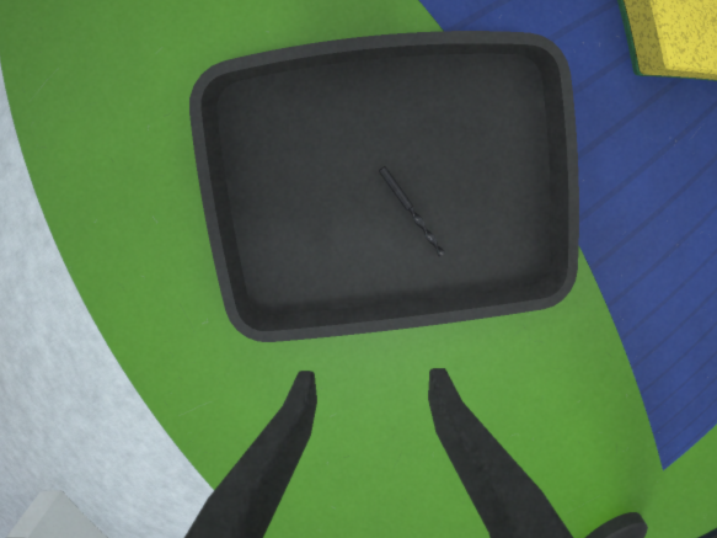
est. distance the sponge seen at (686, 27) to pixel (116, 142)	35.1 cm.
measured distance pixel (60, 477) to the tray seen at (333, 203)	181.2 cm.
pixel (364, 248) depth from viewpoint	21.1 cm.
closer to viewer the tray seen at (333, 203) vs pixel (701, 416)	The tray seen at (333, 203).
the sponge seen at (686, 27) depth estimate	13.6 cm.
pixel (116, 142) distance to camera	19.8 cm.
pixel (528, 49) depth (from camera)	16.6 cm.
